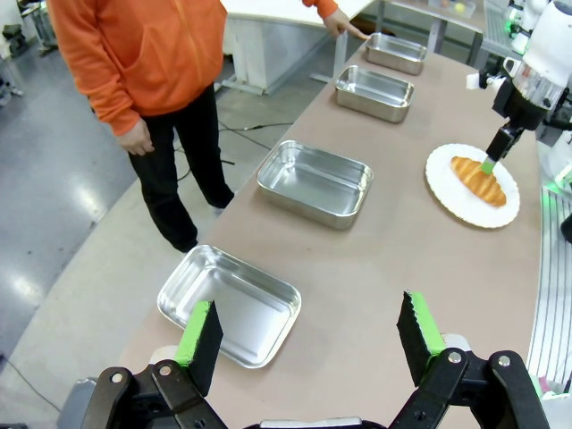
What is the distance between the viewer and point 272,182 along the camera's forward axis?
0.583 metres

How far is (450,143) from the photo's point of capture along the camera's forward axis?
0.675 m

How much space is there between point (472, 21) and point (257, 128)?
1462 millimetres

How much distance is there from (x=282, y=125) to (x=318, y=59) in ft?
3.232

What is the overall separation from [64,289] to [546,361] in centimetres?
204.8

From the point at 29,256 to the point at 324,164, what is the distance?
196.5cm

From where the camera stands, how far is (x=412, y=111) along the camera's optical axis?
73.9cm

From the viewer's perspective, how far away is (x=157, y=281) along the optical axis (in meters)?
1.500

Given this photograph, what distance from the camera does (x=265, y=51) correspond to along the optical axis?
2.056 m

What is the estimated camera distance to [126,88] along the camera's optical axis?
71.1 centimetres

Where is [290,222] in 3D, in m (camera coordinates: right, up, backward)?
(0.007, -0.006, -0.560)

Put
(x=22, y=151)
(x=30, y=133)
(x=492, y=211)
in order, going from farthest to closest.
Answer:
(x=30, y=133), (x=22, y=151), (x=492, y=211)

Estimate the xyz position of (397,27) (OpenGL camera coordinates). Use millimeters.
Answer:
(1283, 2210, -3126)

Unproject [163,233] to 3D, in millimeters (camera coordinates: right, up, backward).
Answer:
(-545, -64, -1372)

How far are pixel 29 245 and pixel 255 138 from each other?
5.416ft

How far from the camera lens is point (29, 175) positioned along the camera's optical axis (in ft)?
6.406

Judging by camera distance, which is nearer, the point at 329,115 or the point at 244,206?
the point at 244,206

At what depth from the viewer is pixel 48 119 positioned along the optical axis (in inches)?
93.40

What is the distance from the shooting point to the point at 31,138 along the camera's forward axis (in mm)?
2231

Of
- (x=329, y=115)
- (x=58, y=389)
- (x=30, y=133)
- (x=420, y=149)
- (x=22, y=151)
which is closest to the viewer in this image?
(x=420, y=149)

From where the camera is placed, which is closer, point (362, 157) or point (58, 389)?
point (362, 157)

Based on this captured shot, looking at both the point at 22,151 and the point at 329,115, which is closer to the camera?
the point at 329,115

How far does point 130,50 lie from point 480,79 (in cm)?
73.9
